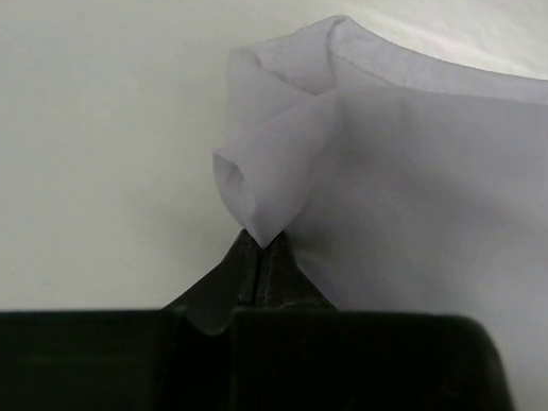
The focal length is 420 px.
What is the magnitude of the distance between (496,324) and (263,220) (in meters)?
0.088

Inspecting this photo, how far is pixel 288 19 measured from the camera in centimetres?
14.5

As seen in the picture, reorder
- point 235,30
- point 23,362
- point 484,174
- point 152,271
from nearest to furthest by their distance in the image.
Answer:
point 23,362 < point 484,174 < point 235,30 < point 152,271

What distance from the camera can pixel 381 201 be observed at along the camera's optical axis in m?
0.144

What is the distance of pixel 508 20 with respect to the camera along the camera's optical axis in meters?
0.127

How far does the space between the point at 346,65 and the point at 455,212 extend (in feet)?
0.200

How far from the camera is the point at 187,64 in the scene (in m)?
0.159

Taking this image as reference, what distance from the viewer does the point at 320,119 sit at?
141 mm

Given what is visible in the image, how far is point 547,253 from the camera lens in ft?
0.434

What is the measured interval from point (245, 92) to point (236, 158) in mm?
25

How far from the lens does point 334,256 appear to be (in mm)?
151

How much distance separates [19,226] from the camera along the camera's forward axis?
0.655 feet

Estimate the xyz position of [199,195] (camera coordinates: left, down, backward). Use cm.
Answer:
(3.0, -0.4, -17.0)

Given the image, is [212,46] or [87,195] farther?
[87,195]

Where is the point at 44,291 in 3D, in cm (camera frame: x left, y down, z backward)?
(11.2, 4.2, -20.4)

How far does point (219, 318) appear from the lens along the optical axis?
0.246 feet

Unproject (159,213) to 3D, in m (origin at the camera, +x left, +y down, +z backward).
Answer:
(0.048, 0.004, -0.177)

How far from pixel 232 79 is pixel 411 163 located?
0.071 m

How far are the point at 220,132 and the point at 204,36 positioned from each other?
0.118 ft

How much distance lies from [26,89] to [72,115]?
0.026 metres

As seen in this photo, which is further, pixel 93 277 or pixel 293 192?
pixel 93 277

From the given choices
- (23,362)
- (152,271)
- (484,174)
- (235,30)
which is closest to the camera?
(23,362)

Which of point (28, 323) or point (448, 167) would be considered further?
point (448, 167)
